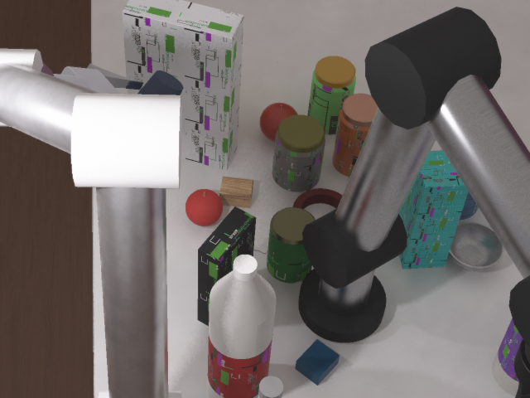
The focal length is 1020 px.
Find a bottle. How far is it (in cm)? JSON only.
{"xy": [239, 331], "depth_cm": 131.2}
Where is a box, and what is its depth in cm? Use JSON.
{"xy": [432, 213], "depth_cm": 156.1}
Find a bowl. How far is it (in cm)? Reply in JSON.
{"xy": [475, 246], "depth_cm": 170.3}
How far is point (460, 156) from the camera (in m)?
1.108
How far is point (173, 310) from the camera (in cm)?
159.3
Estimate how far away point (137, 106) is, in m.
1.031
